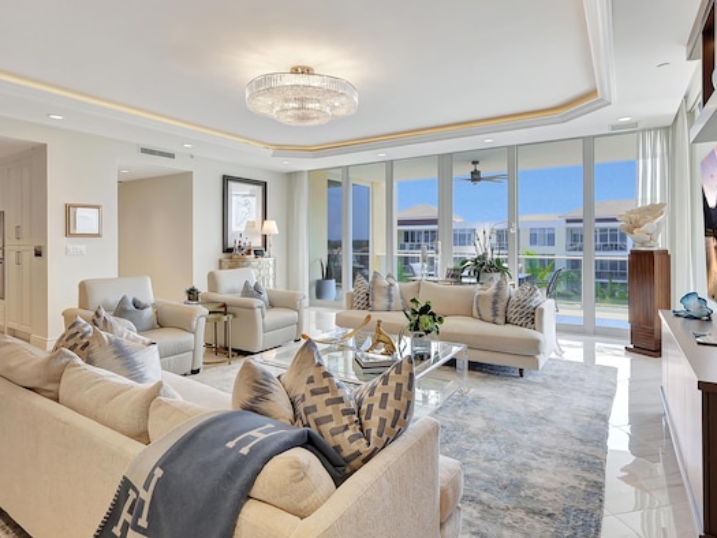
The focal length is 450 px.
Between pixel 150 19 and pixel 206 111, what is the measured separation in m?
2.06

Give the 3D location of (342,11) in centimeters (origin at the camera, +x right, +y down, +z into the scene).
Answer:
(-11, -166, 285)

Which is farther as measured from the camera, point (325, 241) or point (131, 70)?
point (325, 241)

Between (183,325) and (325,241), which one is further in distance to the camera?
(325,241)

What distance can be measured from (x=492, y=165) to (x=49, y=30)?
17.9 ft

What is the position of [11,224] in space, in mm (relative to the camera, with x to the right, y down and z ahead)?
(-4335, -558, 5542)

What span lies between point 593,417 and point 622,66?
2713 millimetres

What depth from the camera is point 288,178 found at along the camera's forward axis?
8382 mm

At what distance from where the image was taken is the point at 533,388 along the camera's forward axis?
3.71m

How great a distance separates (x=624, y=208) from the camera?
5.75 metres

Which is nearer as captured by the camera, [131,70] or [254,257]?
[131,70]

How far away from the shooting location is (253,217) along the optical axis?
306 inches

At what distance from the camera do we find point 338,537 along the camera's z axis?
0.92 m

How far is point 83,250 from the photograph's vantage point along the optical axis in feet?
17.4

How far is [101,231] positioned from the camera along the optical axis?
544 cm

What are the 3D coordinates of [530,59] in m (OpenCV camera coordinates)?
(1.40, -1.71, 3.64)

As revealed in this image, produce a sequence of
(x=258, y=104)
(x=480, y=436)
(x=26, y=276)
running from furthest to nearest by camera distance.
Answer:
(x=26, y=276)
(x=258, y=104)
(x=480, y=436)

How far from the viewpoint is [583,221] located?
599 cm

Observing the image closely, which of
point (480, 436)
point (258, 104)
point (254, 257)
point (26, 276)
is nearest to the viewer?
point (480, 436)

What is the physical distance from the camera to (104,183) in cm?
545

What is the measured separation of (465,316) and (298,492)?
402cm

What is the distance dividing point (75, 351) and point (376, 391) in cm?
145

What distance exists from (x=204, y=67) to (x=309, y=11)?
1.32 meters
